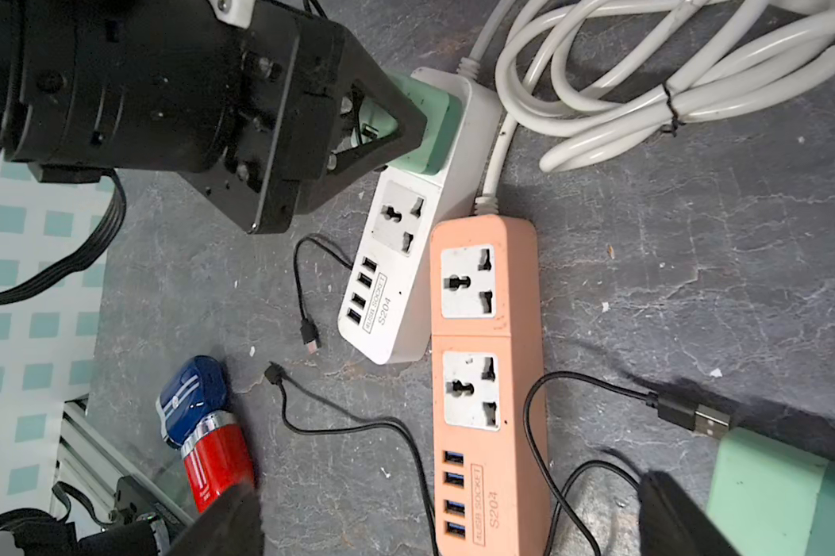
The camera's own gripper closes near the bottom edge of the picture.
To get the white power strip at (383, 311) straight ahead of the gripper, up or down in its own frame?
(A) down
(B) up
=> A
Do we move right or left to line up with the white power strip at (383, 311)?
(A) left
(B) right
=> A
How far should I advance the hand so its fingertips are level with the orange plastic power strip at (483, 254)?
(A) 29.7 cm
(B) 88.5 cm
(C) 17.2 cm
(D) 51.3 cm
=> C
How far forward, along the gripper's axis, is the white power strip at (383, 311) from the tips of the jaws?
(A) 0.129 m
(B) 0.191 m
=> B
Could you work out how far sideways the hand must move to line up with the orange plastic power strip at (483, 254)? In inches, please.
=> Right by 0.7 in.
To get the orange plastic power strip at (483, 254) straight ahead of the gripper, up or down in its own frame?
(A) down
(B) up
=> A
